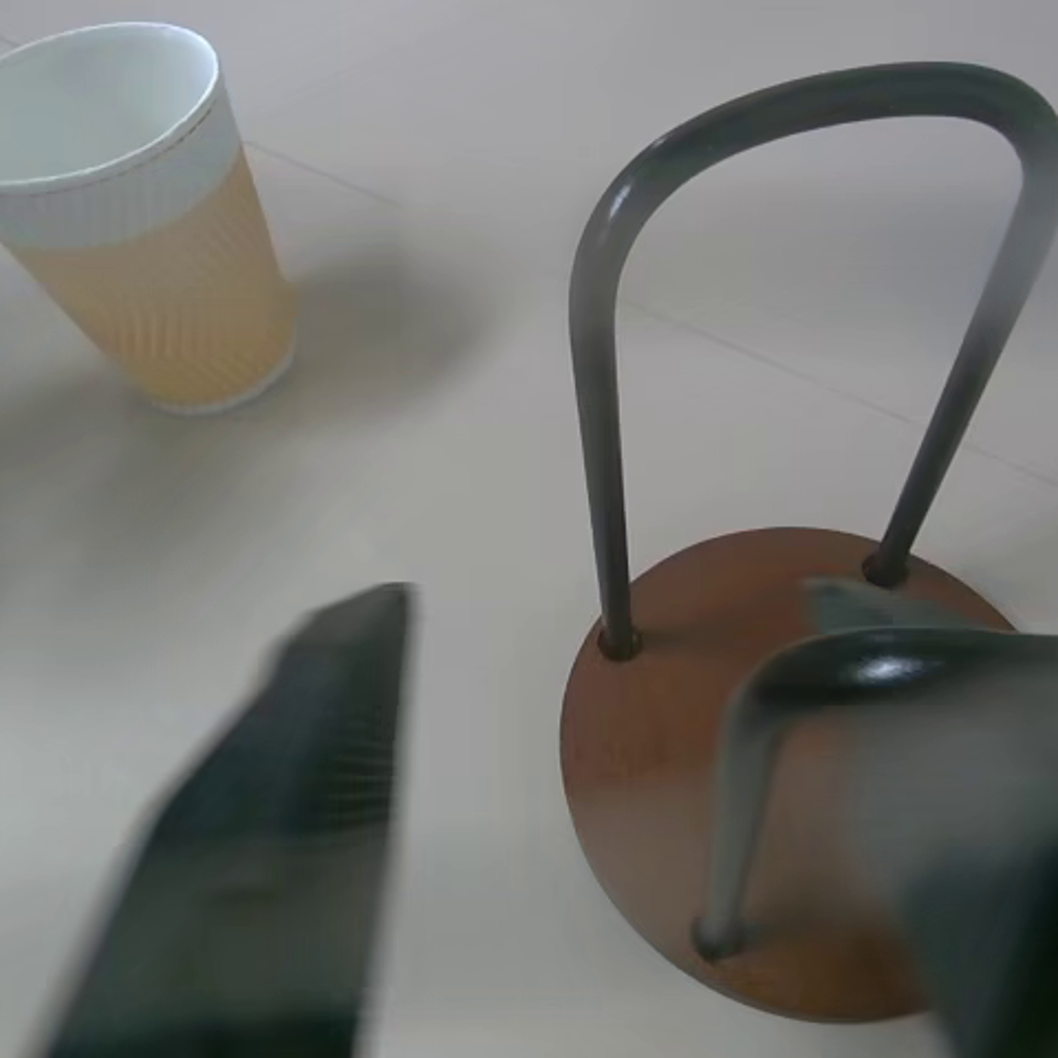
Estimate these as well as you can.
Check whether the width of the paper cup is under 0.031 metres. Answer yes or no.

no

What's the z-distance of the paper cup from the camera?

0.233 metres

